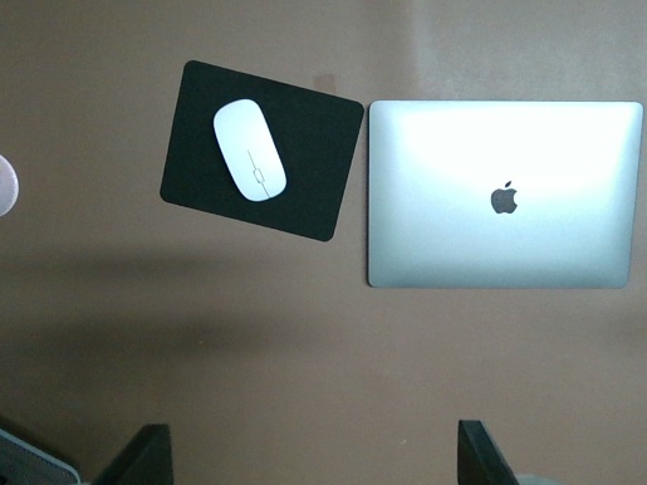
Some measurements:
Q: Guess how far the surface at (440, 452) is from the lens. In centimetres, please. Digits only.
A: 59.7
Q: At what distance from the camera does the surface at (25, 342) appear, in centimetres? Digits only.
A: 61.2
Q: Please compute the straight-line distance between the surface at (292, 381) and the surface at (440, 452). In centimetres, please. Digits only.
A: 20.7
